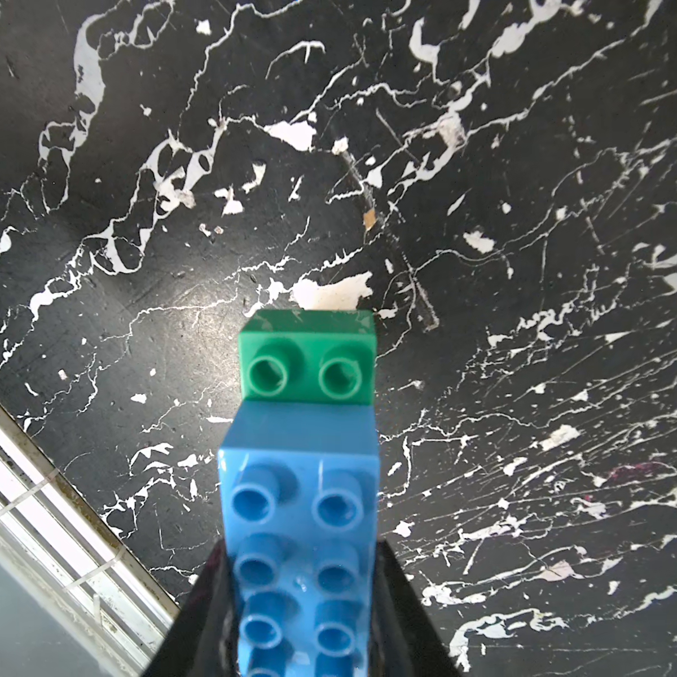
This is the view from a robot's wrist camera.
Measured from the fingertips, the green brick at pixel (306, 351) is 5.0 cm away.
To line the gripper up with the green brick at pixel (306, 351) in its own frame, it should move 0.1 cm left and 4.7 cm up.
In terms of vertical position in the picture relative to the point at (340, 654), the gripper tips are further up.
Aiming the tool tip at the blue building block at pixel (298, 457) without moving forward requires 0.3 cm left and 3.7 cm up.
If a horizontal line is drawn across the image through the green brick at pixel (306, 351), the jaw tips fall below it.
